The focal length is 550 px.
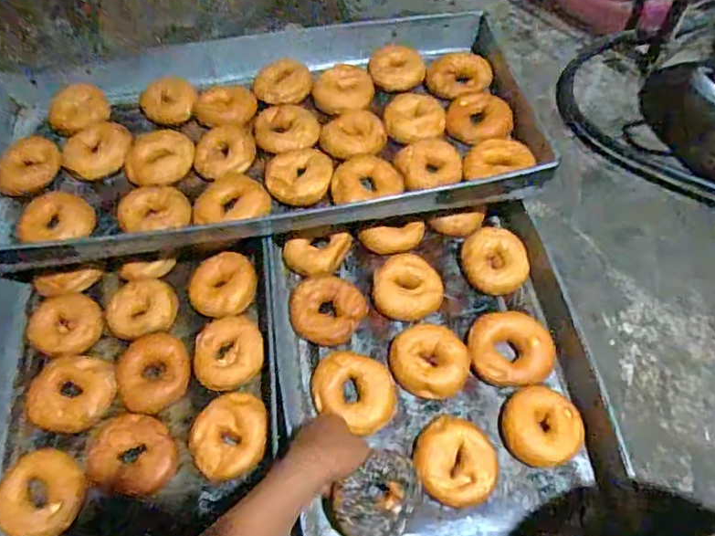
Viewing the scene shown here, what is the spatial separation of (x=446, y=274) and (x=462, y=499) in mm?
301

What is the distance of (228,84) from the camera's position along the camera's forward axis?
34.84 inches

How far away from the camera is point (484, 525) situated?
24.86 inches

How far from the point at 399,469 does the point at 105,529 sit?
1.148 ft

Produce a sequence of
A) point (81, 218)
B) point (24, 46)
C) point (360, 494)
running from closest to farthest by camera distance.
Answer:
1. point (360, 494)
2. point (81, 218)
3. point (24, 46)

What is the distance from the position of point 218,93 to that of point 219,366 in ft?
1.43

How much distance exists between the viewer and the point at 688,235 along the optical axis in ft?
2.67

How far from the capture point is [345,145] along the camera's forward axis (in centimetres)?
81.4

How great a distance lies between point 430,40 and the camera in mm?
936

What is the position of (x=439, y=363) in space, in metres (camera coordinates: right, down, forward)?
(0.105, 0.123, 0.709)

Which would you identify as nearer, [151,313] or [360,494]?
[360,494]

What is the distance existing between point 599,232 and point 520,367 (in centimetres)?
25.3

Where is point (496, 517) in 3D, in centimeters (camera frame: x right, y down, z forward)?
(15.9, 28.7, 63.6)

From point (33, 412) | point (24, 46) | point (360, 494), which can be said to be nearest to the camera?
point (360, 494)

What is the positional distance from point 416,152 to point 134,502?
59.0cm

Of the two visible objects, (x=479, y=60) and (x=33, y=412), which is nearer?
(x=33, y=412)

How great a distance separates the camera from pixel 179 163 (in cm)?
78.6

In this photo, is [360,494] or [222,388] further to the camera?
[222,388]

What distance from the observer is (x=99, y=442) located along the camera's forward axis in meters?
0.66

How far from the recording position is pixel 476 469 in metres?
0.63

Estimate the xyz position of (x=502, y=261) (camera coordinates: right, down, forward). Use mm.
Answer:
(203, -9, 784)

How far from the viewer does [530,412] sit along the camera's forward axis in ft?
2.23

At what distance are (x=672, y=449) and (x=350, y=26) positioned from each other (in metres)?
0.81
